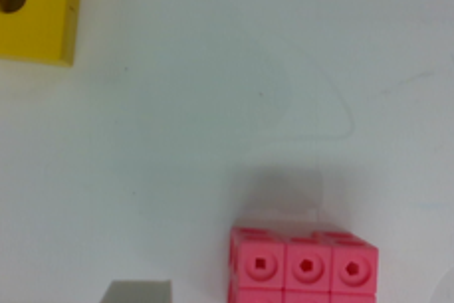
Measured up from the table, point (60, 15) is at 29 millimeters.
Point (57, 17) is 29 millimeters above the table.
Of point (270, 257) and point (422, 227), point (270, 257) is higher.
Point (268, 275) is 37 millimeters above the table.
